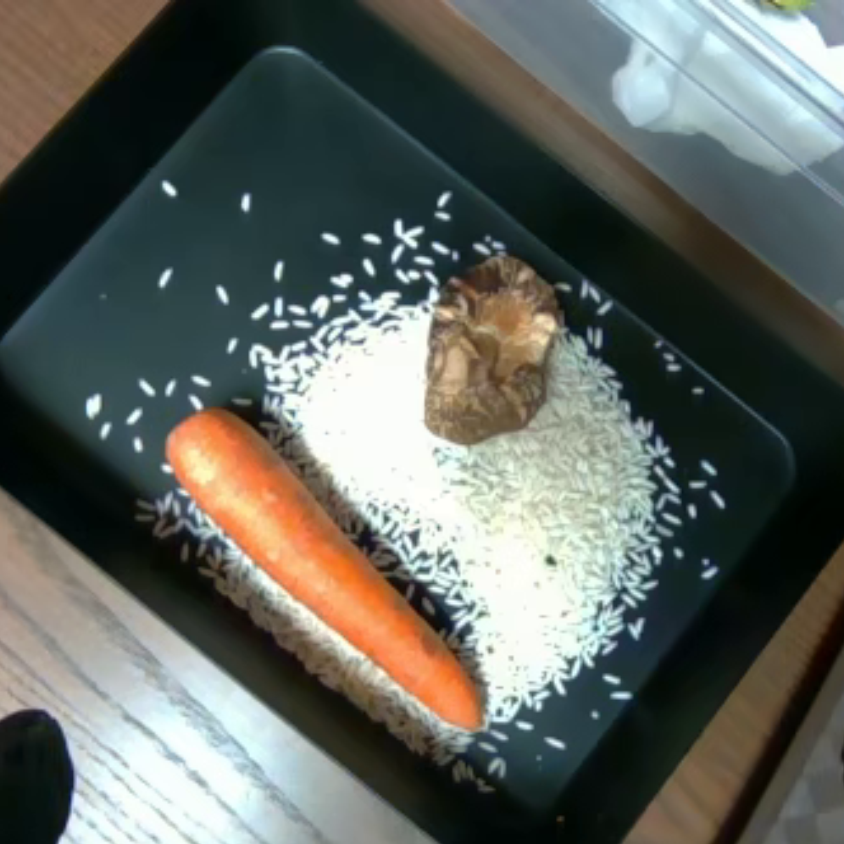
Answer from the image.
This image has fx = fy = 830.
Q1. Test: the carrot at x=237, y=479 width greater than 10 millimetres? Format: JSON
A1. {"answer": true}

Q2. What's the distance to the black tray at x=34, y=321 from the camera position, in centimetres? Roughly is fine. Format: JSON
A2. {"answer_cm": 28}

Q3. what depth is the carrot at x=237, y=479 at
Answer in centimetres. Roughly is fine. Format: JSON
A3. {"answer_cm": 25}

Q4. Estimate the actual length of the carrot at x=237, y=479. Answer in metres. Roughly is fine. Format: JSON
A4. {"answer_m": 0.13}

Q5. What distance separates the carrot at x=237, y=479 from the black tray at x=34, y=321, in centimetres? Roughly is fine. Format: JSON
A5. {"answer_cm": 10}

